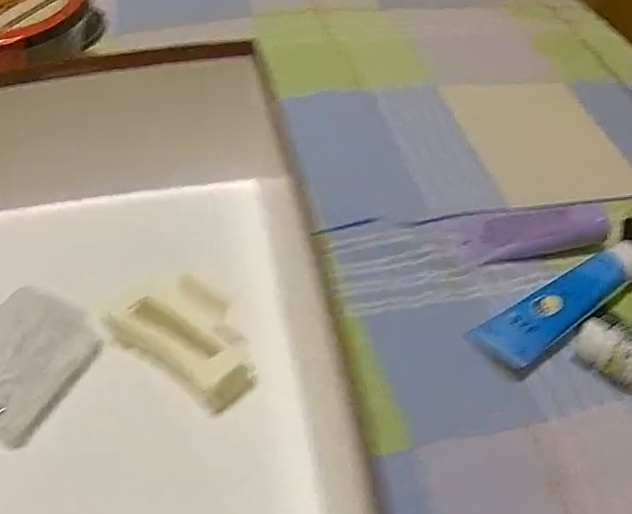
The estimated depth of the sorting box near column 33, row 91 from the camera is 407 mm.
The Euclidean distance from the point at column 432, row 18 to the sorting box near column 33, row 91 measures 463 mm.
The camera sees the point at column 432, row 18 at a depth of 715 mm.
In camera coordinates, the point at column 392, row 419 has a depth of 355 mm.
